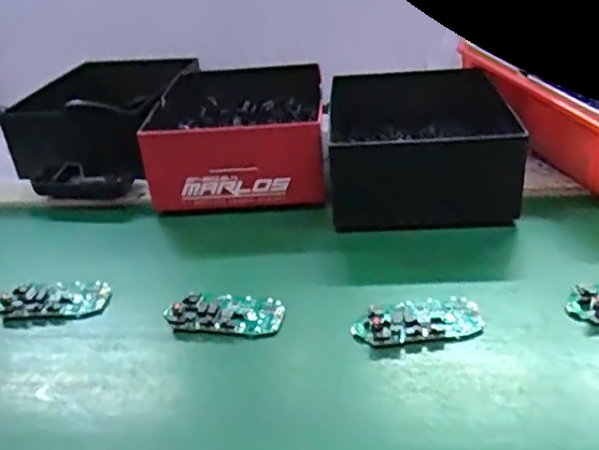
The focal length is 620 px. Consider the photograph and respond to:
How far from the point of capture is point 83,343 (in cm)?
50.5

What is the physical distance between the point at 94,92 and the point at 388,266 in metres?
0.479

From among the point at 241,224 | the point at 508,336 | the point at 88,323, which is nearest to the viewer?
the point at 508,336

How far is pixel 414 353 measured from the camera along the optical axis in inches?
18.28

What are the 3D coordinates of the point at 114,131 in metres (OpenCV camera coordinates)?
(-0.207, -0.104, 0.694)

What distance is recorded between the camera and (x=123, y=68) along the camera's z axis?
86.3 centimetres

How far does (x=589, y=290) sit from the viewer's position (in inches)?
19.29

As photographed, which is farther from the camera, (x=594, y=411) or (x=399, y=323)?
(x=399, y=323)

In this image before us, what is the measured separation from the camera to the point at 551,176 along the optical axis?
0.675m

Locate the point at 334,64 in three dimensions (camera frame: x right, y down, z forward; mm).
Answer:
(77, -349, 1347)

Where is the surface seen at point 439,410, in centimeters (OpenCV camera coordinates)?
(9.3, 12.3, 41.0)

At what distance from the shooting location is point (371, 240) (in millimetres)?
598

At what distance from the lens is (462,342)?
1.536ft

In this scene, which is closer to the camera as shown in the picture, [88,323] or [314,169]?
[88,323]

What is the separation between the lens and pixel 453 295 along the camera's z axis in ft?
1.683

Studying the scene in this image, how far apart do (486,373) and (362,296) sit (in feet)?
0.395

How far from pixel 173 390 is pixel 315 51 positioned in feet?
3.189

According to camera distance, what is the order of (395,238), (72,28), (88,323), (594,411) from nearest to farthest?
1. (594,411)
2. (88,323)
3. (395,238)
4. (72,28)

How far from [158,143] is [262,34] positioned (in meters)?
0.739

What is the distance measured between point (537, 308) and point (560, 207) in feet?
0.574

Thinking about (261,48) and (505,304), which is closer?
(505,304)

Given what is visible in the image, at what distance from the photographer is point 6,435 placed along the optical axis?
426 millimetres

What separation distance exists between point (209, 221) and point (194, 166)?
0.070 metres
